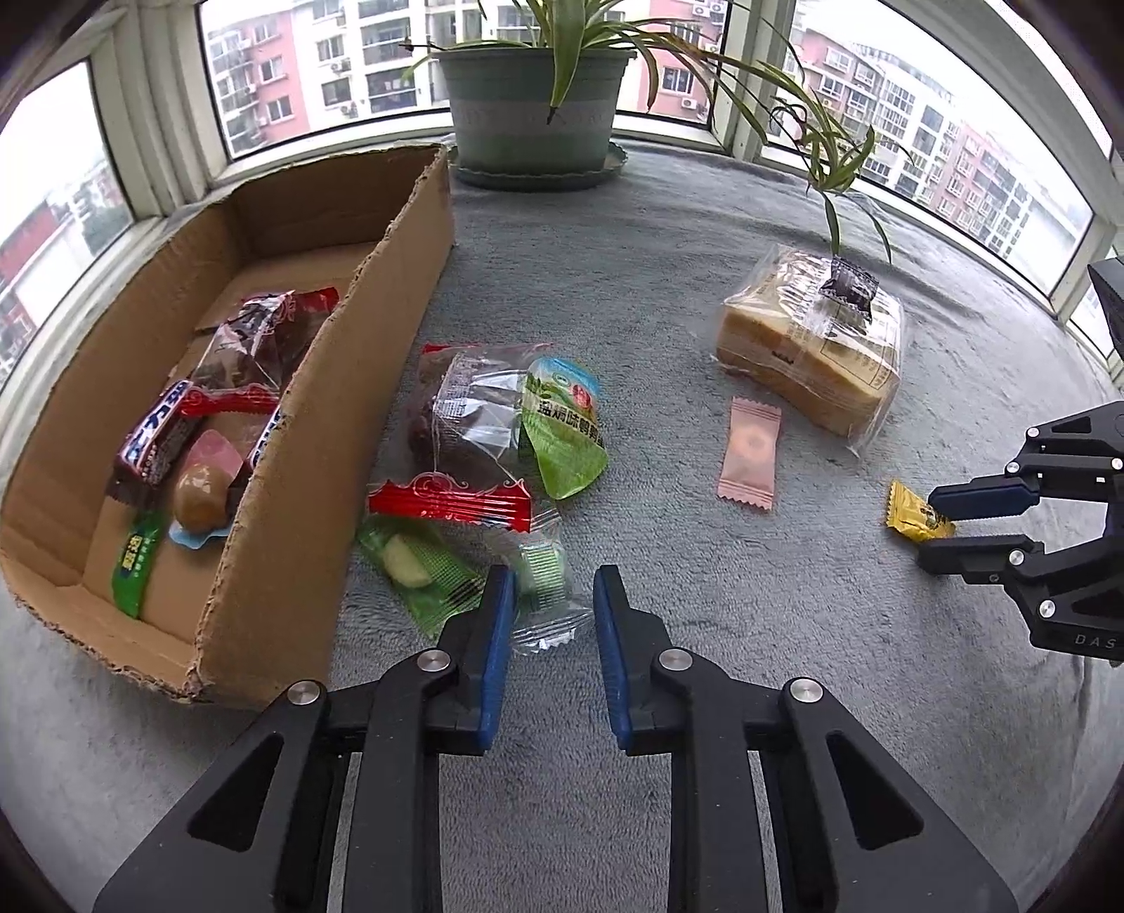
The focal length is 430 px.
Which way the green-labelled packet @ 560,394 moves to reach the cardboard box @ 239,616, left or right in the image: left.
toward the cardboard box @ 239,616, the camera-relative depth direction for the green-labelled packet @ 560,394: closer
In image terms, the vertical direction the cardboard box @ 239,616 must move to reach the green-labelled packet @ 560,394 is up.
